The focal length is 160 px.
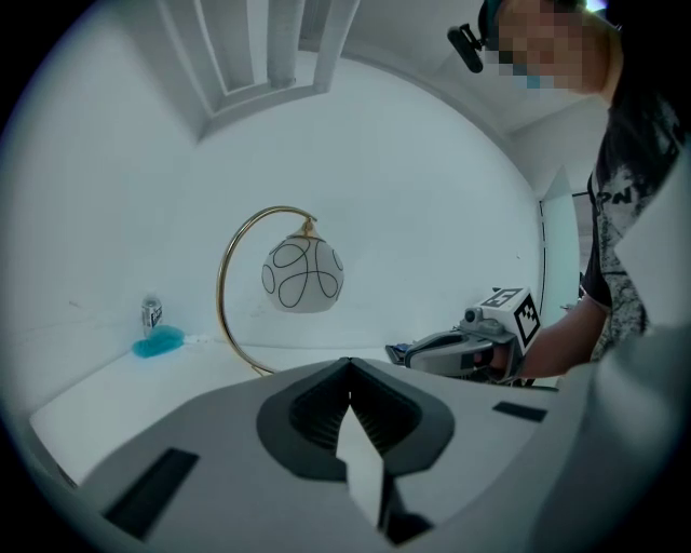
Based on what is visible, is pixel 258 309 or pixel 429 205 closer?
pixel 258 309

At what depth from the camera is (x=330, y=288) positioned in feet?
0.750

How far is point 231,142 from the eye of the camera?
483mm

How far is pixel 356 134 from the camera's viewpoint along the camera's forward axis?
0.619 meters

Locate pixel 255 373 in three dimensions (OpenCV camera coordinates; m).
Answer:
(-0.265, 0.284, 0.399)

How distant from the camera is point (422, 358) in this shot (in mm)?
170

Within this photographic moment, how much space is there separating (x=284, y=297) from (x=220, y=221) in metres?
0.535

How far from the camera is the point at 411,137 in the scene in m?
0.698

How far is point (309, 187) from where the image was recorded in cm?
58.2

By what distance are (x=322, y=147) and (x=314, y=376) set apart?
793 mm

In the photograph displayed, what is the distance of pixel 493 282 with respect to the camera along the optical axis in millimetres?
926

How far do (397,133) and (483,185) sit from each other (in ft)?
2.428

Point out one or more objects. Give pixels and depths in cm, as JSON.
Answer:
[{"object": "lamp", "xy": [303, 274], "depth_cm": 20.7}]

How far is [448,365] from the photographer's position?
0.155 meters

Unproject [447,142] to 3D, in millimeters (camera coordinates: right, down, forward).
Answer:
(654, -868, 771)

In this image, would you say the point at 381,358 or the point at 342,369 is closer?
the point at 342,369

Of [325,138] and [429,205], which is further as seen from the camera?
[429,205]

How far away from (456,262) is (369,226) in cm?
54.4
